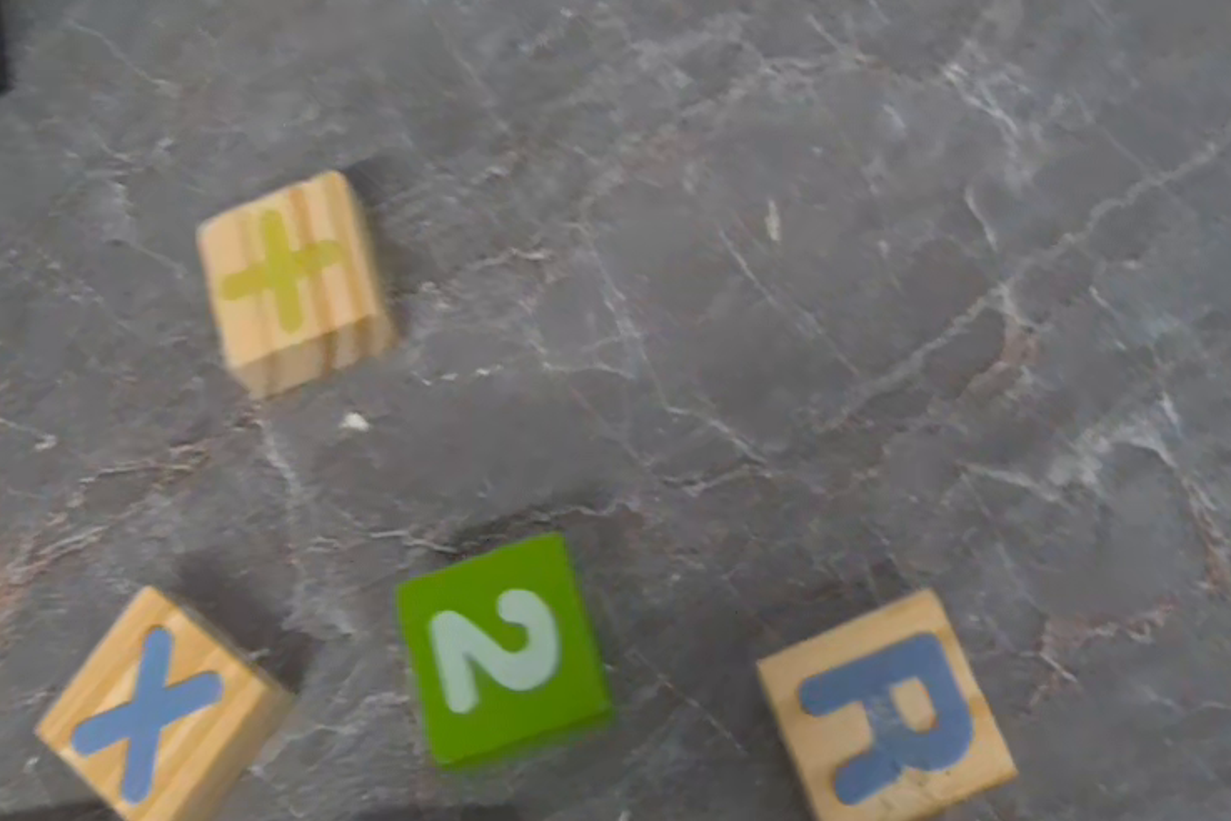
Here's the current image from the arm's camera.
What's the actual width across the green cube? Give it in cm. Tell me briefly.
Answer:
3 centimetres
How distant is the green cube at (494, 618) from the plus-sign block at (282, 251)? Give it in cm. Tell me briefly.
Answer:
I'd say 8 centimetres.
Is the plus-sign block at (282, 251)'s width bigger than 5 centimetres? Reply YES or NO.
Answer:
NO
depth of the green cube
Give it in cm. Tell me briefly.
Answer:
Roughly 18 centimetres from the viewpoint.
